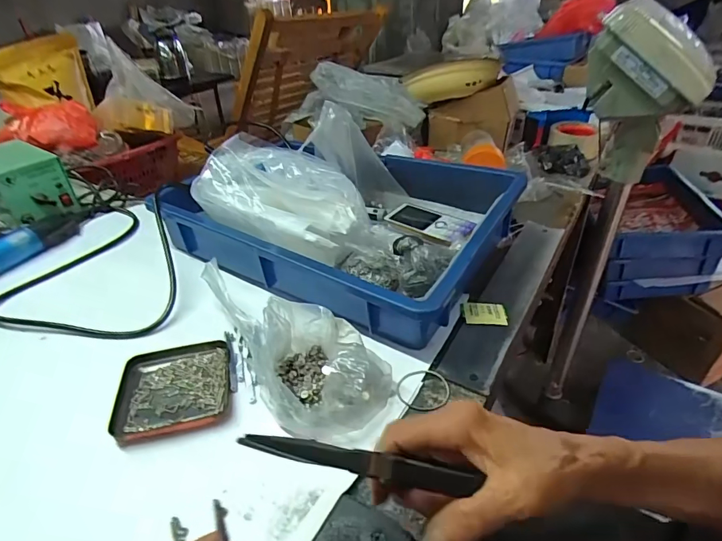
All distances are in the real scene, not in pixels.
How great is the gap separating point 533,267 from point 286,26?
1.27m

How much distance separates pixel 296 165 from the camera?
1.704ft

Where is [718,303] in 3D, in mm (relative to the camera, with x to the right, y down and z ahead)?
(1008, 93, 1243)

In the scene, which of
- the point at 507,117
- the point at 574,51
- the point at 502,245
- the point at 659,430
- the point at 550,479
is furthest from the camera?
the point at 574,51

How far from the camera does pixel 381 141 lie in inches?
31.24

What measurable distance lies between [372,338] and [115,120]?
0.90m

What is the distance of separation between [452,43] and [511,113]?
90.5 cm

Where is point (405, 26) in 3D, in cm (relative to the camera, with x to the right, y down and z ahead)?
(17.3, -95.8, 173.0)

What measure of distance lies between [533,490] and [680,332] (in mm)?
1336

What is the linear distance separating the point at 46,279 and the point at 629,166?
2.900 feet

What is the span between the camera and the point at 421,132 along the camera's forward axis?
37.51 inches

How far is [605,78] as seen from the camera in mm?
624

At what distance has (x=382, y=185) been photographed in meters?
0.67

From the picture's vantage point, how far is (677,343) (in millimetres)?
1282

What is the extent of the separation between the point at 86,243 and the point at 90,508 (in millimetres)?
463

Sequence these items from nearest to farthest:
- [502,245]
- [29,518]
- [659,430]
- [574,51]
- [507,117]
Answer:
[29,518] < [502,245] < [507,117] < [659,430] < [574,51]

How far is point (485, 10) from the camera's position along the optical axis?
1.67 metres

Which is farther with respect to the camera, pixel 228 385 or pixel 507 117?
pixel 507 117

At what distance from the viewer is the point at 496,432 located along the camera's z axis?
9.24 inches

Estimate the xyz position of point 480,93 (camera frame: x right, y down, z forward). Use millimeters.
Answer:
(233, -347, 864)

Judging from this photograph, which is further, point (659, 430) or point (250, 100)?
point (250, 100)

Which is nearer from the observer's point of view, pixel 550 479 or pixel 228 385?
pixel 550 479

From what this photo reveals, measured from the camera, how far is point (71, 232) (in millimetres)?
679
